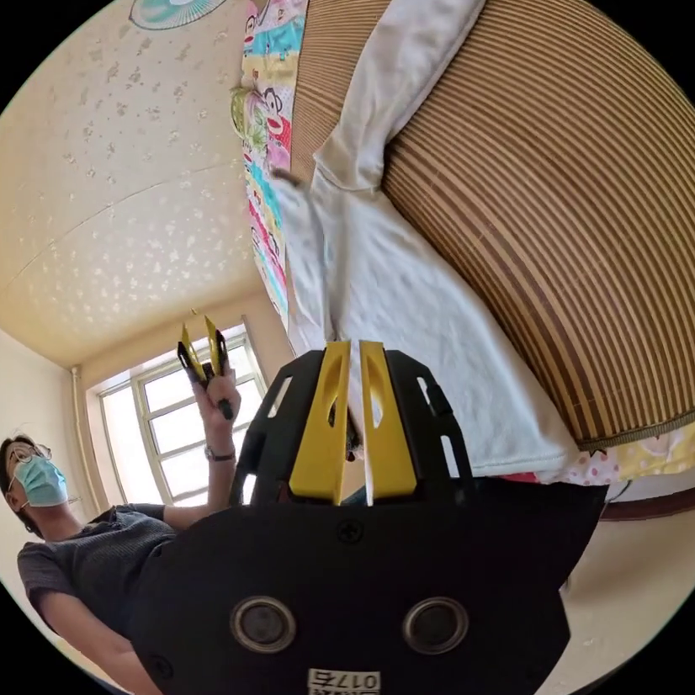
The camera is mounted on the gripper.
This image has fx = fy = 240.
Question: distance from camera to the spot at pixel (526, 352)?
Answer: 0.207 m.

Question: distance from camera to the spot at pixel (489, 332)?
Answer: 0.231 m.

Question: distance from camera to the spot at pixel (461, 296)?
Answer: 0.251 m.

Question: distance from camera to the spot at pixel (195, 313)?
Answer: 1.915 m.

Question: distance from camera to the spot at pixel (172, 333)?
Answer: 1.956 m.

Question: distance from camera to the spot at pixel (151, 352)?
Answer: 1.874 m.

